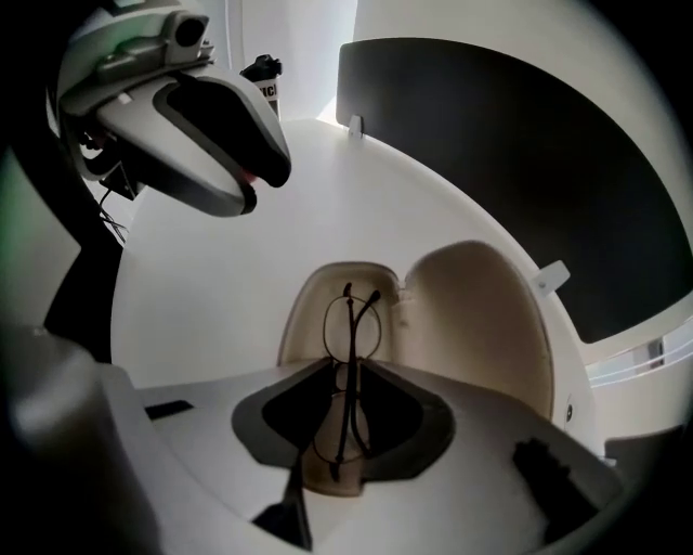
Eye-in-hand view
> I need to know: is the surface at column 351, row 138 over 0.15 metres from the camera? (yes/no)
yes
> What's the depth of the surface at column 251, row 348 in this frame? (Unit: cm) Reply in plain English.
In this image, the depth of the surface at column 251, row 348 is roughly 11.6 centimetres.
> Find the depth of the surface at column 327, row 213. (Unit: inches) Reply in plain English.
Along the camera's viewing axis, the surface at column 327, row 213 is 7.8 inches out.
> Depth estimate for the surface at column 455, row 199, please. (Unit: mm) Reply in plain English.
Seen from the camera, the surface at column 455, row 199 lies at a depth of 248 millimetres.
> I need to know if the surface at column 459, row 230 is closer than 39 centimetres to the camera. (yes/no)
yes
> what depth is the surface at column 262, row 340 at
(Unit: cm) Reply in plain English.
From the viewpoint of this photo, the surface at column 262, row 340 is 12.0 centimetres away.
